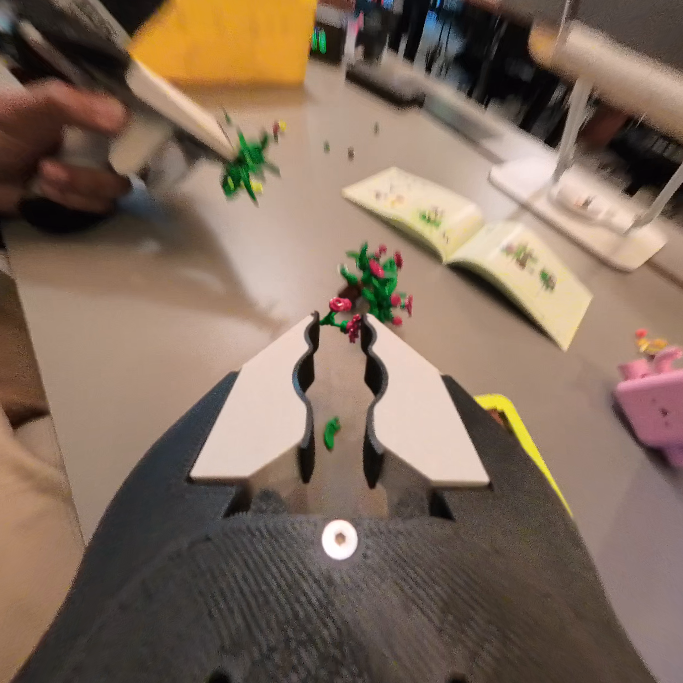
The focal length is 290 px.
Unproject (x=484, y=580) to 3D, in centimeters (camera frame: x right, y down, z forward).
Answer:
(2.3, 3.8, 4.5)

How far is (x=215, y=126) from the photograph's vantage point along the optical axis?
0.572 ft

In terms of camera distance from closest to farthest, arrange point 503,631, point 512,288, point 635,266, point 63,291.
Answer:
point 503,631
point 63,291
point 512,288
point 635,266

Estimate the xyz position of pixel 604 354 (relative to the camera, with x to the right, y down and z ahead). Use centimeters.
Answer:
(23.6, 1.1, 25.7)

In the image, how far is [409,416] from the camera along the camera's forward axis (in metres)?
0.078

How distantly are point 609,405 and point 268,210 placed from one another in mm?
336

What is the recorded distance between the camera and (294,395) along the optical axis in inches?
3.35

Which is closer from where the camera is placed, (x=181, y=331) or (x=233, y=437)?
(x=233, y=437)

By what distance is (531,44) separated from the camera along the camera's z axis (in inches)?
13.52

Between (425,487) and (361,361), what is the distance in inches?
5.60

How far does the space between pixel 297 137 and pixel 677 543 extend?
0.504 m

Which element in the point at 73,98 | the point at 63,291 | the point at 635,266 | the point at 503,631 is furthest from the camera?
the point at 635,266

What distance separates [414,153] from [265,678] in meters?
0.506

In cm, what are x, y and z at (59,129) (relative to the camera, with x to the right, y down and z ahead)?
(-17.3, -13.0, 17.6)

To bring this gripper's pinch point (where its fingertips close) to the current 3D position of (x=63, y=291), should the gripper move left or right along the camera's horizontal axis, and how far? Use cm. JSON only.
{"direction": "left", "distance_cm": 18.3}

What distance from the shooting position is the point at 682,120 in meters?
0.252

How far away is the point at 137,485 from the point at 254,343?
138mm

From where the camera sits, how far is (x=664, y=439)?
19.4cm

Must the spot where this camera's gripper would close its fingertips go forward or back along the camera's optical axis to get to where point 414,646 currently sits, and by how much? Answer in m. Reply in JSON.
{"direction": "back", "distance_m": 0.114}

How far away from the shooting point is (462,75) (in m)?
1.732

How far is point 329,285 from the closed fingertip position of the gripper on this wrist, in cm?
9.2

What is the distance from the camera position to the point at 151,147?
0.177 m

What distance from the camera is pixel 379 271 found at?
8.07 inches

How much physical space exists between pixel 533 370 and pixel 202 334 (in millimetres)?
252

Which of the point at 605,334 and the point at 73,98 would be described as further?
the point at 605,334

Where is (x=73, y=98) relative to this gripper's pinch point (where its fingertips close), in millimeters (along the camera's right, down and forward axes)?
(-152, -123, 9)
